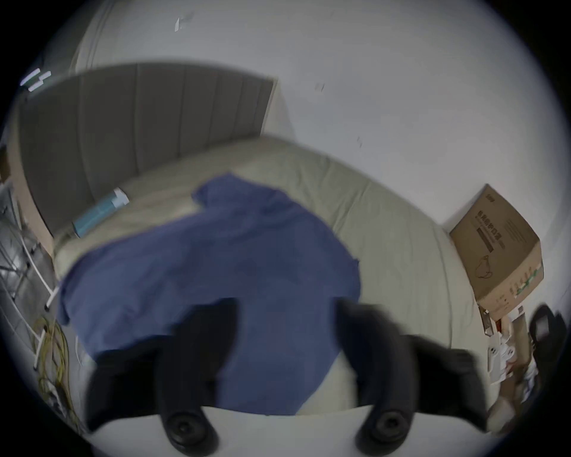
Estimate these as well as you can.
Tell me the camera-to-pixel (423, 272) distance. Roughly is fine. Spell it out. Forty centimetres.
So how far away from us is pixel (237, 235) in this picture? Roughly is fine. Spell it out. Twenty-nine centimetres.
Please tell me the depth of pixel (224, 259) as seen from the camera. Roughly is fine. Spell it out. Twenty-five centimetres.
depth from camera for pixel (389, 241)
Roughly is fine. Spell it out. Forty-five centimetres.
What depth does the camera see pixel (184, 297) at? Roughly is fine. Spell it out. Twenty centimetres.
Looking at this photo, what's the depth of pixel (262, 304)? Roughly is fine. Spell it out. Twenty-three centimetres.
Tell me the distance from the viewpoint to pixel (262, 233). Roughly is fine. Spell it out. Thirty-two centimetres.
